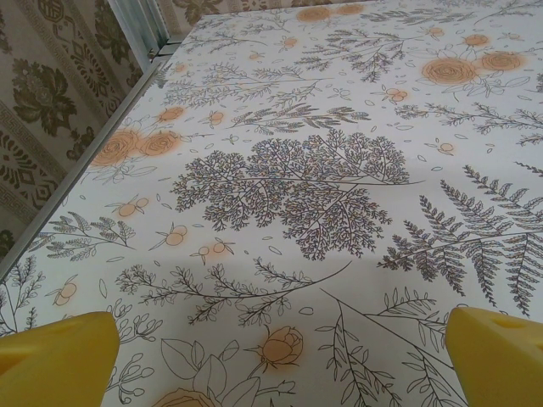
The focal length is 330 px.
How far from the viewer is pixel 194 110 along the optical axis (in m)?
0.289

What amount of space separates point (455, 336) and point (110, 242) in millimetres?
195

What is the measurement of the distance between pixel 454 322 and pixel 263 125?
0.203m

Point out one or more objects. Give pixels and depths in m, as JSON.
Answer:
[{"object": "metal rail", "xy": [139, 25], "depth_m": 0.426}]

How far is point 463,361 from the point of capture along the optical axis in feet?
0.285

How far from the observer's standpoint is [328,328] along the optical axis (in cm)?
15.4

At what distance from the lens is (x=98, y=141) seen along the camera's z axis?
1.075 feet

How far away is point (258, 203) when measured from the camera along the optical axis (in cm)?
21.0

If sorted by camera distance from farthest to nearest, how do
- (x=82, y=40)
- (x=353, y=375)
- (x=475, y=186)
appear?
(x=82, y=40), (x=475, y=186), (x=353, y=375)

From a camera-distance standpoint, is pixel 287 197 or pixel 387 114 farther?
pixel 387 114

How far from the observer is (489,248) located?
6.55 inches

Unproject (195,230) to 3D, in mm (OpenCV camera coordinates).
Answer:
(-49, 16, 204)

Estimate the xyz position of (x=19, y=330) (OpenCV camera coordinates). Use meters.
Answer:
(-0.140, 0.069, 0.179)

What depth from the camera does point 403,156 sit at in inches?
8.50

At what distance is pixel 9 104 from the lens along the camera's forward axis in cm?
28.5

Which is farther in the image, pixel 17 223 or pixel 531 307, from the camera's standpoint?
pixel 17 223

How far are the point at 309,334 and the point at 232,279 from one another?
50 millimetres

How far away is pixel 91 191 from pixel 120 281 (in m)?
0.091
